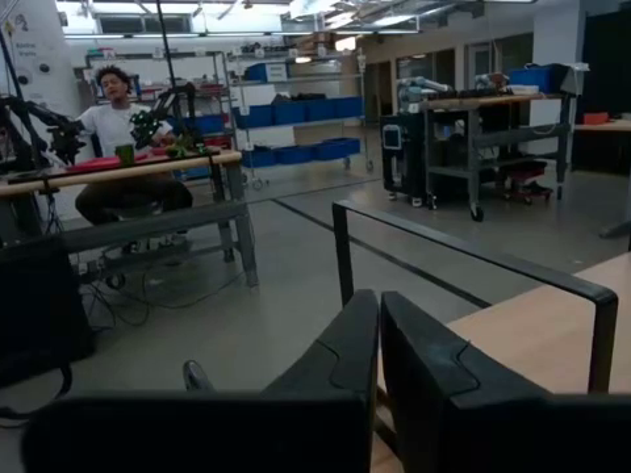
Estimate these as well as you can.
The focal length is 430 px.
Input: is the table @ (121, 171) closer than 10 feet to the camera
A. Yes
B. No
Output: A. Yes
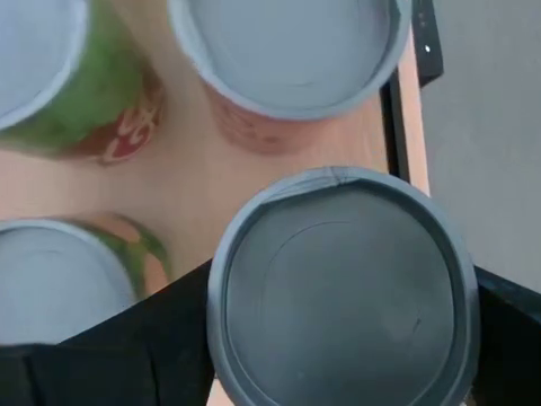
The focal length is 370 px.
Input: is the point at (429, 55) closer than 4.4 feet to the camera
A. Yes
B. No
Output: A. Yes
